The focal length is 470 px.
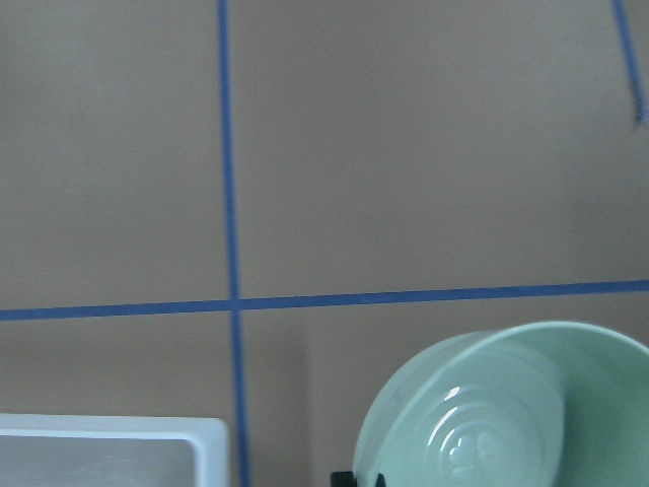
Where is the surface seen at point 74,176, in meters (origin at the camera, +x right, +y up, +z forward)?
(-0.247, 0.069, 0.465)

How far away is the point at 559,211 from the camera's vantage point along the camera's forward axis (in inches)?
17.62

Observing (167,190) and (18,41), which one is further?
(18,41)

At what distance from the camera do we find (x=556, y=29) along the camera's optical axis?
0.482 metres

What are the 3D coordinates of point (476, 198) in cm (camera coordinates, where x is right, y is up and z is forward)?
(14.5, 4.6, 45.2)

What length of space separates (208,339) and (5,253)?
8.52 inches

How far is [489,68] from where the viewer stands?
47.5 cm

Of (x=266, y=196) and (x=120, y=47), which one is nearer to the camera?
(x=266, y=196)

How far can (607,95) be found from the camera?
18.39 inches

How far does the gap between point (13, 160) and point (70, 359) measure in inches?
8.17

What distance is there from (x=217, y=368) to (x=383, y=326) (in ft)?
0.513

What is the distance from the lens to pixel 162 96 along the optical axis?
1.568 ft

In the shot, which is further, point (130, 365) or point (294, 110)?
point (294, 110)

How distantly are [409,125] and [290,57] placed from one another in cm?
14.0

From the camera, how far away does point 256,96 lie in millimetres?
476

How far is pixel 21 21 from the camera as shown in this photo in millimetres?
497

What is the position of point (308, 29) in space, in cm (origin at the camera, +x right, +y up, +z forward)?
(-1.7, 22.4, 48.8)

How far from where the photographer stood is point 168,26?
49.2 cm

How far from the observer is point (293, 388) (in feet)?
1.394

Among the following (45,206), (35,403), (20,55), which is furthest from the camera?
(20,55)

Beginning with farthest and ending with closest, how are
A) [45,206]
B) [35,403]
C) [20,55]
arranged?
[20,55] → [45,206] → [35,403]

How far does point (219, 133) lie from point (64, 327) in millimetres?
235

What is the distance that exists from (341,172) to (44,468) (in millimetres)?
380
